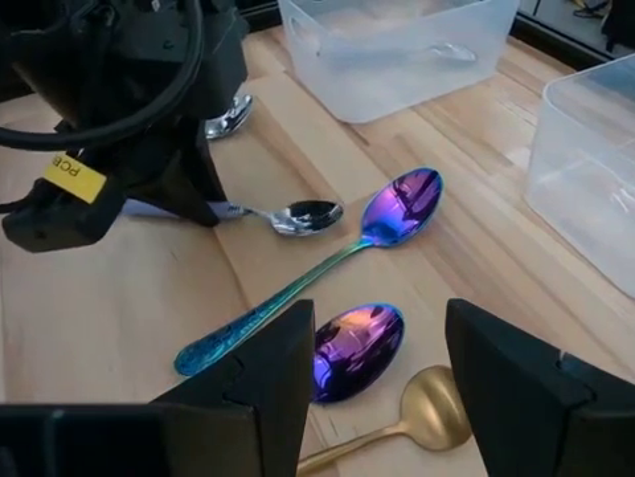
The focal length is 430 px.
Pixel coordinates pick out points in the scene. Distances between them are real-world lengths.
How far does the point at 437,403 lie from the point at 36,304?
24.9cm

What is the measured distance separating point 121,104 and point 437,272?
20.2 cm

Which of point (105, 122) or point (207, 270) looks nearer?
point (105, 122)

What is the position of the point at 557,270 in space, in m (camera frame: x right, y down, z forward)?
(0.153, 0.021, 0.264)

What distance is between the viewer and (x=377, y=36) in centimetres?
33.3

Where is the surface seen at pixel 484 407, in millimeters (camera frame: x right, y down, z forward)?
(33, 34, 83)

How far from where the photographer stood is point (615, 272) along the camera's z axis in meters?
0.247

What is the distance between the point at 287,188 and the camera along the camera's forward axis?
13.08 inches

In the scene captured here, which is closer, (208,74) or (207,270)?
(208,74)

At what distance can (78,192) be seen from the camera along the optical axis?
0.645 feet

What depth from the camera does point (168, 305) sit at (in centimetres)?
27.2

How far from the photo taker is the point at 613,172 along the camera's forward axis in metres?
0.220

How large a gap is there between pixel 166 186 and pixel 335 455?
171 millimetres

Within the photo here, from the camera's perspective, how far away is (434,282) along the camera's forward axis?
26.6 centimetres

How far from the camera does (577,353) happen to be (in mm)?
228

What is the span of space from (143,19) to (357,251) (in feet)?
0.577
